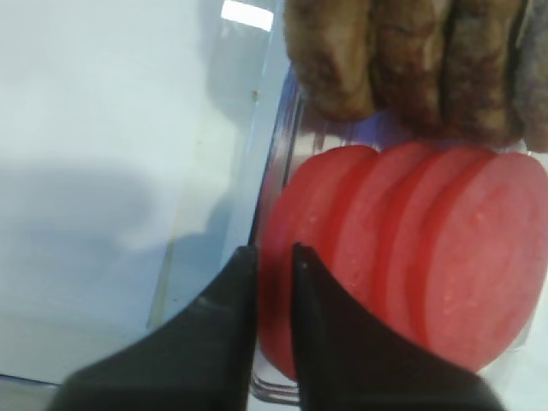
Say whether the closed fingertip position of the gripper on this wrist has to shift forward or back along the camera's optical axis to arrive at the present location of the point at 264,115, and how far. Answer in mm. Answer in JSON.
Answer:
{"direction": "forward", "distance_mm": 40}

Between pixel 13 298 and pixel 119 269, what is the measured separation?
0.143ft

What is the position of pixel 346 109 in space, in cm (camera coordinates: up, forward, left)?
(2.3, 11.3, -1.9)

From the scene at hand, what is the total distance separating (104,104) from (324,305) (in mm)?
120

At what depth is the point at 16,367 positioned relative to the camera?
17.1cm

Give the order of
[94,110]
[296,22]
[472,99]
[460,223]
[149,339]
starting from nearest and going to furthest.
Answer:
[149,339], [296,22], [472,99], [460,223], [94,110]

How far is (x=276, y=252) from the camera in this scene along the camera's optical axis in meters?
0.124

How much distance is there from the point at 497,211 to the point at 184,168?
11.6 cm

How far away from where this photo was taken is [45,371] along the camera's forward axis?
0.565 feet

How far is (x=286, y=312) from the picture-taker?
0.391 ft

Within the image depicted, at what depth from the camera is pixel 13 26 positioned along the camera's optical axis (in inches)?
6.00

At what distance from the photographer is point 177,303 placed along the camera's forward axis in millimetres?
174

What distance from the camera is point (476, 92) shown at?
114 millimetres

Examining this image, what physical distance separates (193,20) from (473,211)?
0.395 feet

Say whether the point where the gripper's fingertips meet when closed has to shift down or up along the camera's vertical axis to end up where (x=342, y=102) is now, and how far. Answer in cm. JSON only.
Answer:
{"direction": "up", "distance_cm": 4.9}

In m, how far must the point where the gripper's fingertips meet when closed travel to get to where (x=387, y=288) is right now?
0.036

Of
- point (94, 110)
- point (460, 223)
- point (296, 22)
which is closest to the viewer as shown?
point (296, 22)

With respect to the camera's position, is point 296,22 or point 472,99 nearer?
point 296,22

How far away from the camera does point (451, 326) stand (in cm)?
14.7

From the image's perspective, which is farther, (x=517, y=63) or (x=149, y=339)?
(x=517, y=63)

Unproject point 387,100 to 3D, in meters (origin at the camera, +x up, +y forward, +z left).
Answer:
(0.026, 0.120, -0.032)

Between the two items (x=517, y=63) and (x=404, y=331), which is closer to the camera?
(x=517, y=63)

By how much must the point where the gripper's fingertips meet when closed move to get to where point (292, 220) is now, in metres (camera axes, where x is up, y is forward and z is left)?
(0.017, 0.004, -0.005)

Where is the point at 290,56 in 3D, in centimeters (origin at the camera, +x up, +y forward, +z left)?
(3.3, 10.1, -0.3)

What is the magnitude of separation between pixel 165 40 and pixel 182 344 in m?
0.123

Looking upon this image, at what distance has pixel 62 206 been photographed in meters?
0.164

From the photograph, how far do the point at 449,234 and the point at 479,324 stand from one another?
0.149 ft
